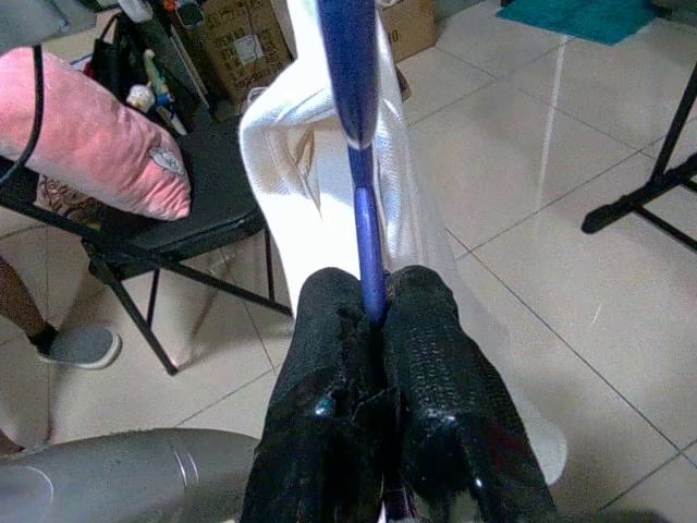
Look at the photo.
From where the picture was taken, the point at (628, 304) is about 88.6 centimetres away.
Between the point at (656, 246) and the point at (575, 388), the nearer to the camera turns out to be the point at (575, 388).
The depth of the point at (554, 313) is 91.3 centimetres.
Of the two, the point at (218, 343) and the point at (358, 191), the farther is the point at (218, 343).
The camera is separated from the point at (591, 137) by 120.8 centimetres.
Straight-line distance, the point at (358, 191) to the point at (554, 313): 93.8 centimetres.
